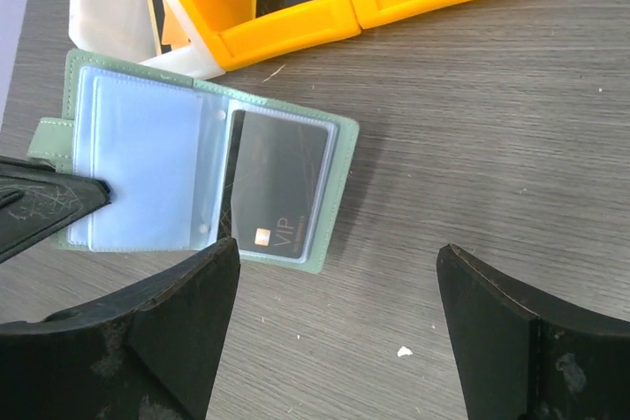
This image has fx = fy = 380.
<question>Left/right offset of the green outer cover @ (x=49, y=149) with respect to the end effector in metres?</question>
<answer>left by 0.145</answer>
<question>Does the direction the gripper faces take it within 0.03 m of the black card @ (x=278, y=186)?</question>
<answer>no</answer>
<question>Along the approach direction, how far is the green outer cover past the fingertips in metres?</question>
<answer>0.061</answer>
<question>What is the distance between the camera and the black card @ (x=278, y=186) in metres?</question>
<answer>0.226</answer>
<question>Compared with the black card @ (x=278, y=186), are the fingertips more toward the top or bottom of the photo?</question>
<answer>bottom</answer>
